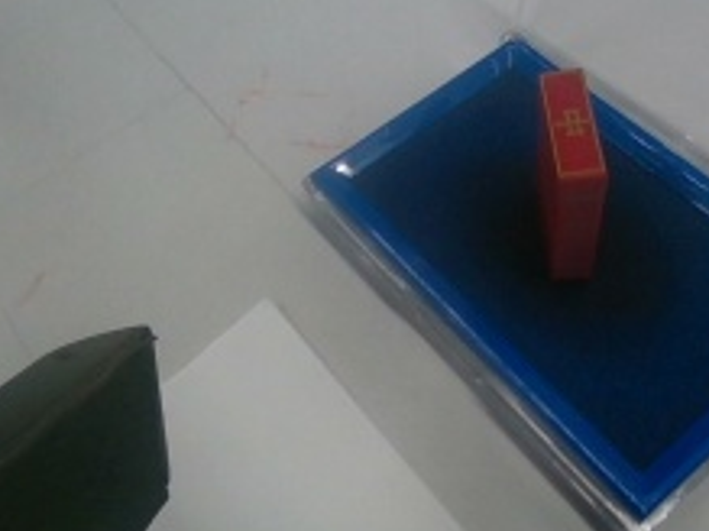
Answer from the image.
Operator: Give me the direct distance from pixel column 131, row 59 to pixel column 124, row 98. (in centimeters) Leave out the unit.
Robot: 2.0
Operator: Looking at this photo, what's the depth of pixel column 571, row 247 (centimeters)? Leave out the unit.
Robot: 16.8
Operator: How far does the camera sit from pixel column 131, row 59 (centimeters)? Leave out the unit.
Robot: 28.4
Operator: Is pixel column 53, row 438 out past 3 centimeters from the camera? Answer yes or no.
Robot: yes
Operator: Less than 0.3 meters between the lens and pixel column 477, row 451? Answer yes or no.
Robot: yes
